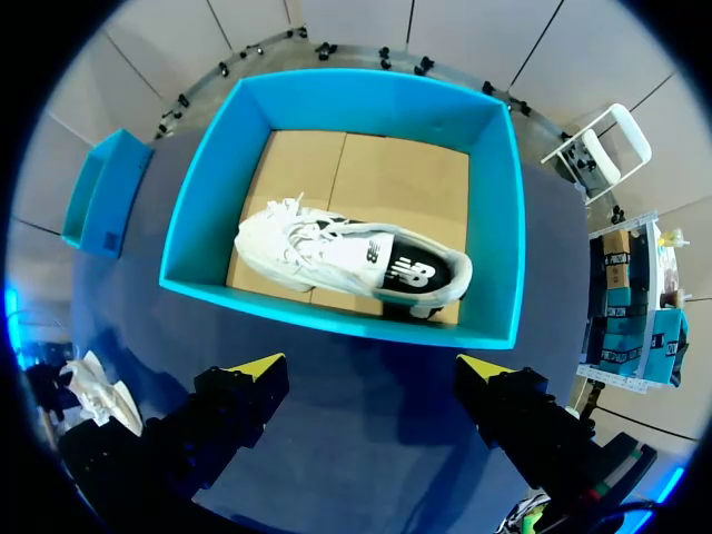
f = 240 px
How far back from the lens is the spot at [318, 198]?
about 33.1 cm
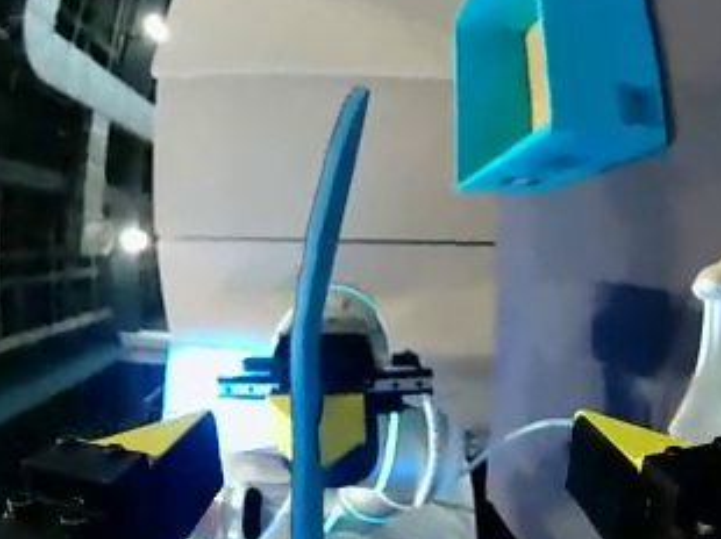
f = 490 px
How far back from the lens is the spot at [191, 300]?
about 208.4 cm
